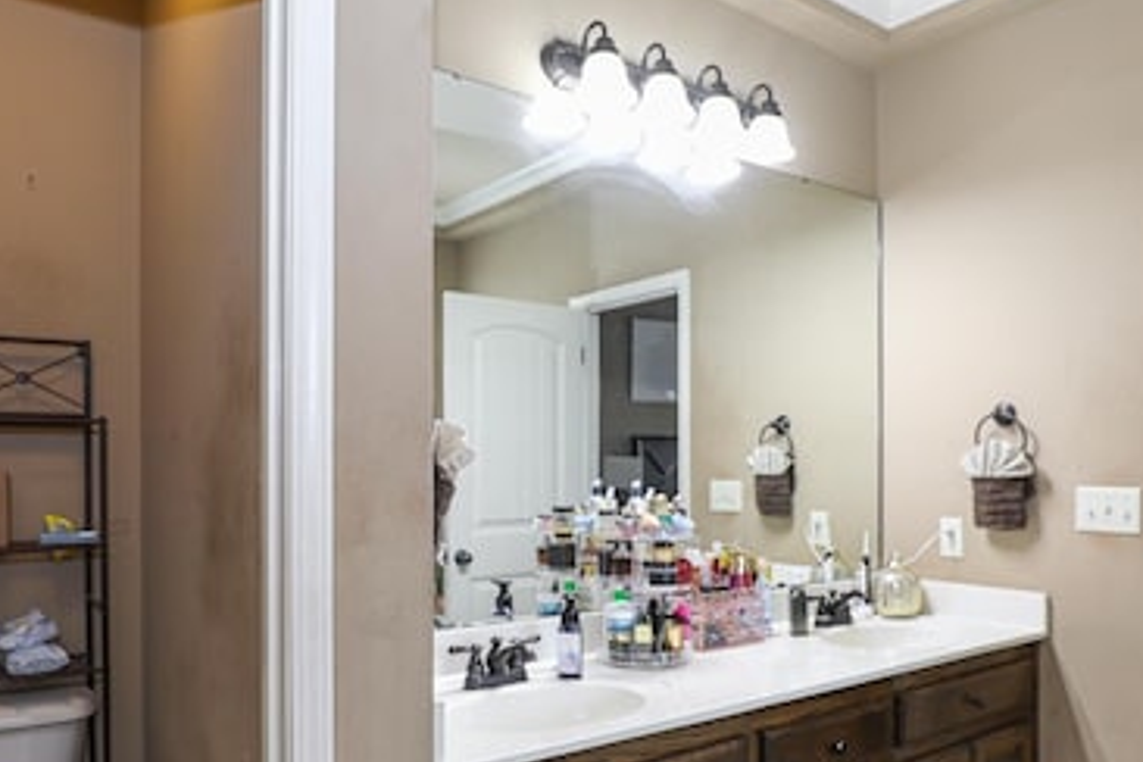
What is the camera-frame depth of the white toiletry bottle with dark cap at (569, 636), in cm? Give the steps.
Opposite edges: (569, 593), (569, 680)
True size across the view ~ 18.6 cm
Size in the image = 680 - 593 = 87 px
Focal length ~ 970 px
Depth = focal length * true size / size in the image = 970 * 18.6 / 87 = 207.4 cm
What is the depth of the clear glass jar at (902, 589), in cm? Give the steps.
Opposite edges: (899, 559), (899, 619)
True size across the view ~ 17.5 cm
Size in the image = 619 - 559 = 60 px
Depth = focal length * true size / size in the image = 970 * 17.5 / 60 = 282.9 cm
